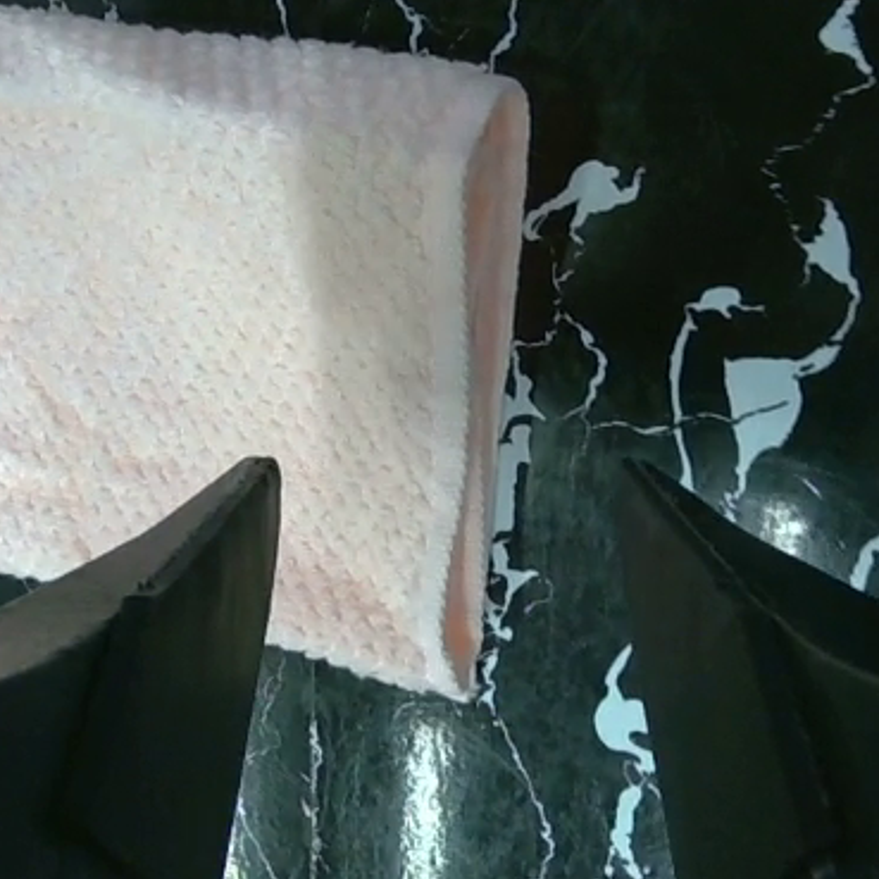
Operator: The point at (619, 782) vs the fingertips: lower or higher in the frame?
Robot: lower
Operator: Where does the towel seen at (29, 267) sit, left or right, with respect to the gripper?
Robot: left
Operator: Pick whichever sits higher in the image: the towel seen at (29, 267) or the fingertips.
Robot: the towel seen at (29, 267)
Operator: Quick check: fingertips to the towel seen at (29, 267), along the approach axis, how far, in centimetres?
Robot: 6.0
